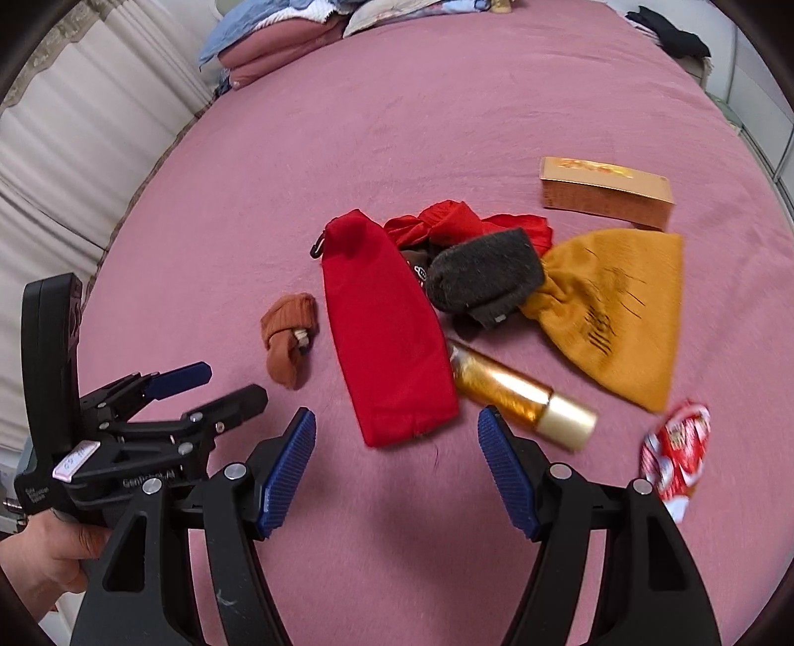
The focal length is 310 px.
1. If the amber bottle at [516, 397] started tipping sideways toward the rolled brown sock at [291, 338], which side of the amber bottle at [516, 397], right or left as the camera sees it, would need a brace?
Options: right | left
left
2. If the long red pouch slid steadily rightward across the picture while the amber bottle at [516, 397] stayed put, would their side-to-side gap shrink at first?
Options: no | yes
yes
